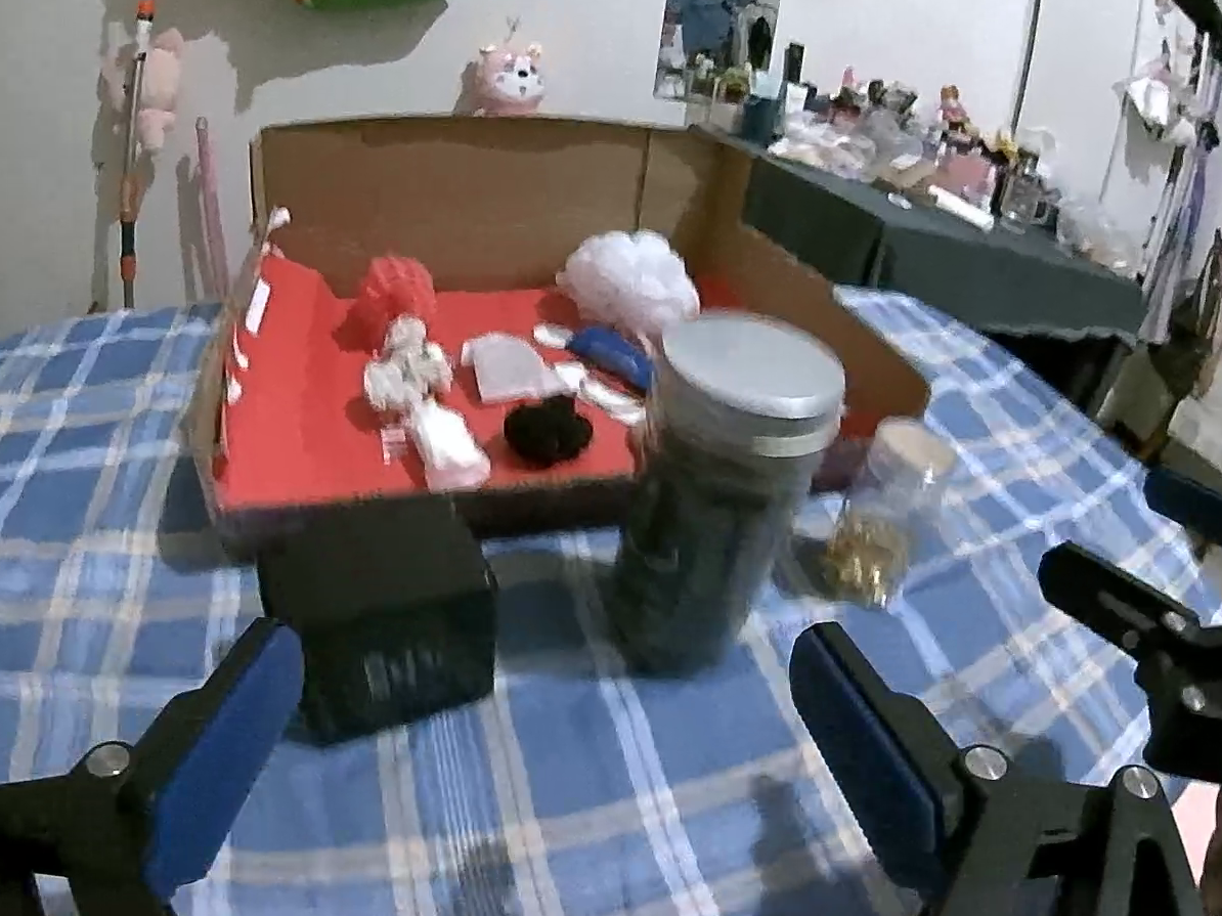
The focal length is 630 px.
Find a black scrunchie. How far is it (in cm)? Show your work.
Pixel: (546, 431)
Edges: (507, 442), (591, 422)
Apparent span = sqrt((591 - 507)**2 + (442 - 422)**2) = 86 px
True span ~ 4.2 cm
Distance from the camera = focal length * true span / apparent span = 630 * 4.2 / 86 = 30.8 cm
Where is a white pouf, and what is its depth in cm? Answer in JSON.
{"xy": [630, 280], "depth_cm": 39.7}
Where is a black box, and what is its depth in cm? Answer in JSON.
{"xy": [385, 608], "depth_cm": 16.8}
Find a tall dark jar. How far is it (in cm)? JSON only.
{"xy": [712, 516], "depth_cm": 18.2}
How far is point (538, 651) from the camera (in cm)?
23.6
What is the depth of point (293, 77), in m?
1.027
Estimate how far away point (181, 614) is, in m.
0.224
